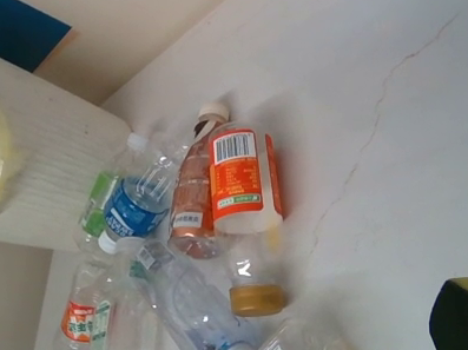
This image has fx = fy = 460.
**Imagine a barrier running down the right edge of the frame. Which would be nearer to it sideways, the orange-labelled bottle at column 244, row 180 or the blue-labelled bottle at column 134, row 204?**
the orange-labelled bottle

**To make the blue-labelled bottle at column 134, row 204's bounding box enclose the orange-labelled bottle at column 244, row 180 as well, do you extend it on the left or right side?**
right

